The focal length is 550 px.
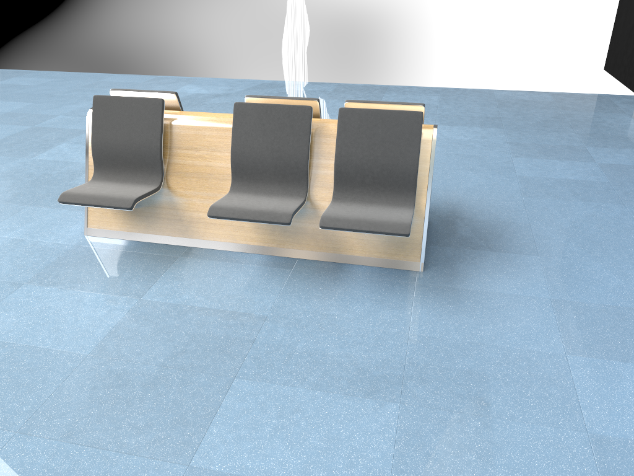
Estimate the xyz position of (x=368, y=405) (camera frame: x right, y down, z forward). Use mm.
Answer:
(215, 703, 2314)

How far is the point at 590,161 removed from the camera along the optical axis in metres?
5.05

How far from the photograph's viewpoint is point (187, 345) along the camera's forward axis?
267 centimetres

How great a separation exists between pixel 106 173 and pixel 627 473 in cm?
325

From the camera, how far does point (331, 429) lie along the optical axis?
219 cm

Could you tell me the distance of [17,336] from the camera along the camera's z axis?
2.75 metres

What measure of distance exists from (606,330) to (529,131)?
3.64m

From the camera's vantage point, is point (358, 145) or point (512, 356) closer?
point (512, 356)

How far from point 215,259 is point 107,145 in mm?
1032

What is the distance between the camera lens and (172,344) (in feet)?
8.79

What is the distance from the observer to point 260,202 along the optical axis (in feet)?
10.6

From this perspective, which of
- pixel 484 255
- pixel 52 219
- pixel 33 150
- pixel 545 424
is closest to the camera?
pixel 545 424

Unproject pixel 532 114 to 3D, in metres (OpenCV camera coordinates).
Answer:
(2.58, -1.48, 6.57)

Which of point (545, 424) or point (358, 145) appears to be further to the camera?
point (358, 145)

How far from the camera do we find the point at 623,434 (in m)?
2.16

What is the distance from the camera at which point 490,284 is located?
3.16m

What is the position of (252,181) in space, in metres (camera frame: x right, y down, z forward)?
(-0.40, -0.35, 3.41)

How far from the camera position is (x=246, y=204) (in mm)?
3193

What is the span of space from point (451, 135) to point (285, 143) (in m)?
3.02

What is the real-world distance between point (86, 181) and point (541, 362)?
118 inches

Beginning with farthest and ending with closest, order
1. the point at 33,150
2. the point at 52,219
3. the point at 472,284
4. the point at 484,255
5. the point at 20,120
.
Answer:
the point at 20,120
the point at 33,150
the point at 52,219
the point at 484,255
the point at 472,284

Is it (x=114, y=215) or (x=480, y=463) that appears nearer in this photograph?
(x=480, y=463)

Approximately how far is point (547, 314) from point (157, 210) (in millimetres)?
2443
